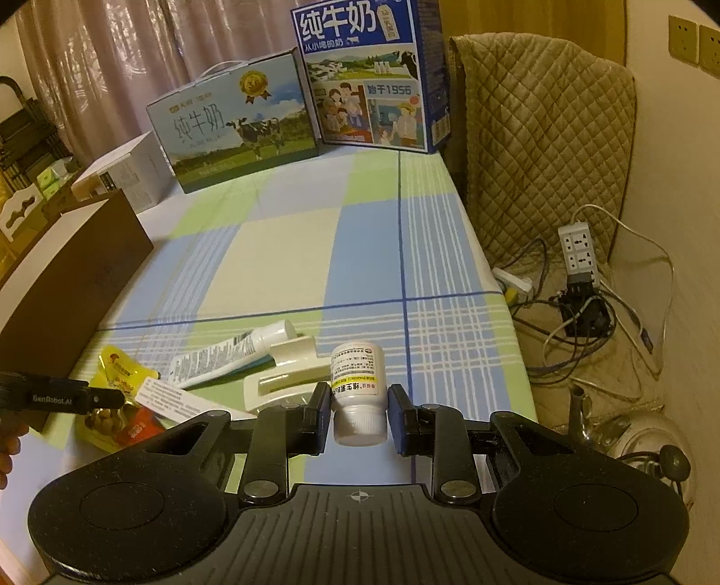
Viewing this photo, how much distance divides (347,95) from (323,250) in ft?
0.97

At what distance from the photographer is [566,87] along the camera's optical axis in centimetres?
42.9

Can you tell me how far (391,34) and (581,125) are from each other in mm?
404

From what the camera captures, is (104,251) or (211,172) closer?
(104,251)

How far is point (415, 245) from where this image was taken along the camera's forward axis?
33.9 cm

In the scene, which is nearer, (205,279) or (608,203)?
(205,279)

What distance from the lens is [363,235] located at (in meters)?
0.36

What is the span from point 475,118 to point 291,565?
0.62 m

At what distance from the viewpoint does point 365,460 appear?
0.680 feet

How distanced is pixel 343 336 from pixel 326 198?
230 mm

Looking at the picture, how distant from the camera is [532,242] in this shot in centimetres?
66.4

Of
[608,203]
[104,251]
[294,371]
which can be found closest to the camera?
[294,371]

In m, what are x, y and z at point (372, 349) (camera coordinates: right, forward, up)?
(0.005, 0.136, -0.016)

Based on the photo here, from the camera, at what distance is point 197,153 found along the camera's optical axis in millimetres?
488

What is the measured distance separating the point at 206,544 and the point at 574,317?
0.67 m

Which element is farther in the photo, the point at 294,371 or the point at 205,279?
the point at 205,279

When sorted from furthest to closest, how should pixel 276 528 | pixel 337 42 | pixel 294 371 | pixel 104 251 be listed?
pixel 337 42, pixel 104 251, pixel 294 371, pixel 276 528

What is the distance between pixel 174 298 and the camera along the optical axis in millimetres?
353

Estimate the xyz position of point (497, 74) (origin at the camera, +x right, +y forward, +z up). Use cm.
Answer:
(23.4, 43.4, 40.3)

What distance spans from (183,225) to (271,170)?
0.18m

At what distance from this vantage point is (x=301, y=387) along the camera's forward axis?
0.22 m

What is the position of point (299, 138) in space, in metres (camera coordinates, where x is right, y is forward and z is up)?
(-0.101, 0.499, 0.284)

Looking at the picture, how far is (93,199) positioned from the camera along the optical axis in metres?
0.39
